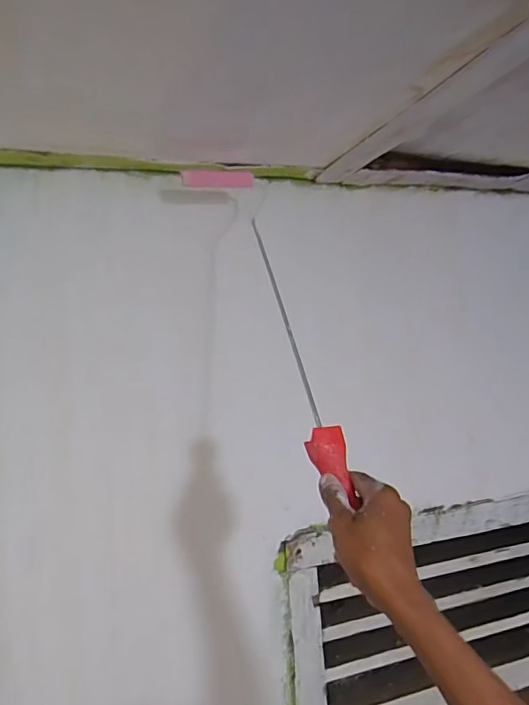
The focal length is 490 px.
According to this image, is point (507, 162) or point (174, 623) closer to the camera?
point (174, 623)

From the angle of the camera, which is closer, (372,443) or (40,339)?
(40,339)

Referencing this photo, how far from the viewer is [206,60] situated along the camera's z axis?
0.70 meters

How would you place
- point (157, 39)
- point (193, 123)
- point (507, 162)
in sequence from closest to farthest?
point (157, 39), point (193, 123), point (507, 162)

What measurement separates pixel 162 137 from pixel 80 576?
0.70 m

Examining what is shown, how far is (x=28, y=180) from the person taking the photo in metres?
0.76

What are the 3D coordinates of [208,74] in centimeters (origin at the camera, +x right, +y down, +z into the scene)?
(-8.1, -40.5, 70.8)

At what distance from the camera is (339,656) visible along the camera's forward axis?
0.86 meters

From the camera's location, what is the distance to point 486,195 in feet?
3.37

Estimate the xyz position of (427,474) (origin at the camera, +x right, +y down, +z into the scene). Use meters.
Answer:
(0.311, 0.233, 0.925)

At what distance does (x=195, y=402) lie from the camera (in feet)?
2.58

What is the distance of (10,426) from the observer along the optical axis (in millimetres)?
745

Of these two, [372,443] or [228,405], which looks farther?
[372,443]

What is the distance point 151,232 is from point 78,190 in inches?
5.06

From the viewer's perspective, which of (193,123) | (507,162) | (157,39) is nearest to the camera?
(157,39)

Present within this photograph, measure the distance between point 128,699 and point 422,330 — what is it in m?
0.82

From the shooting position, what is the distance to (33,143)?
0.71 metres

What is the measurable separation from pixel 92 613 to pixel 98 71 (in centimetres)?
81.3

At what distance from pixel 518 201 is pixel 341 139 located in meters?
0.57

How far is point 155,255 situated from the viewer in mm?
792

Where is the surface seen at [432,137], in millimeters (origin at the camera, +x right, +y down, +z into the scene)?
(275, -353, 795)

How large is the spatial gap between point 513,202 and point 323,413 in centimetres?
64.7

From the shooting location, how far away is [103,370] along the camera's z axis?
760 millimetres
